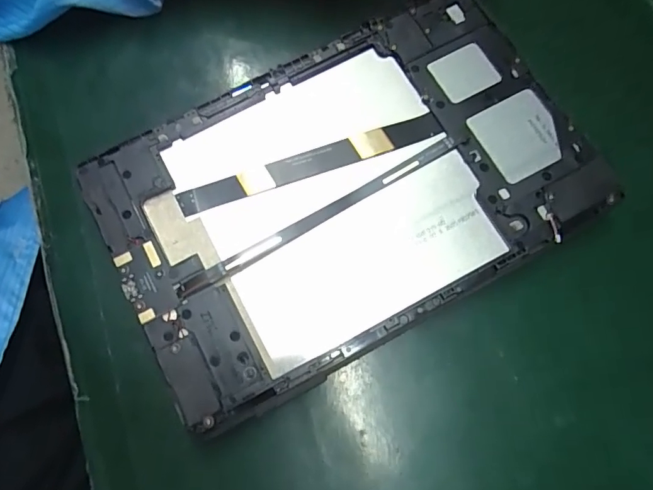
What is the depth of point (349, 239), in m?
0.238
